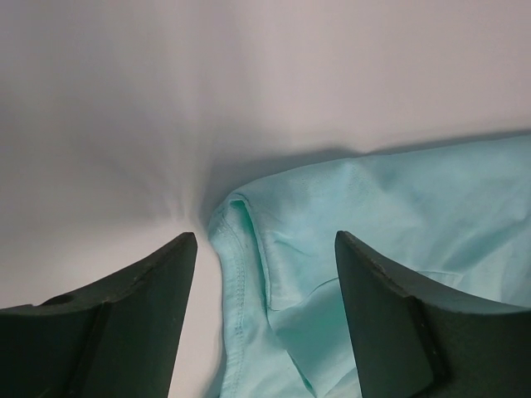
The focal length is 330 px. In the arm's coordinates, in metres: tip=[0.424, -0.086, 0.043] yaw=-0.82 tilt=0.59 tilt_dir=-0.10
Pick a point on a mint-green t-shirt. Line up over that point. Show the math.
Mint-green t-shirt: at (373, 215)
Spot straight below the gripper: (242, 214)
Gap right in the picture ≈ 0.094 m
Gap up in the picture ≈ -0.028 m
Picture right, in the arm's axes = (cos(yaw), sin(yaw)) = (cos(-0.82), sin(-0.82)) = (0.682, -0.731)
Picture up, in the arm's axes = (-sin(yaw), cos(yaw)) = (0.731, 0.682)
Move = gap right × picture right + gap up × picture up = 0.094 × (0.682, -0.731) + (-0.028) × (0.731, 0.682) = (0.044, -0.088) m
Target = tip + move = (0.424, -0.086) + (0.044, -0.088) = (0.468, -0.174) m
Distance to move = √(0.044² + (-0.088)²) = 0.098 m
Lined up before the move (within 0.02 m)? 0.098 ≥ 0.02, so no
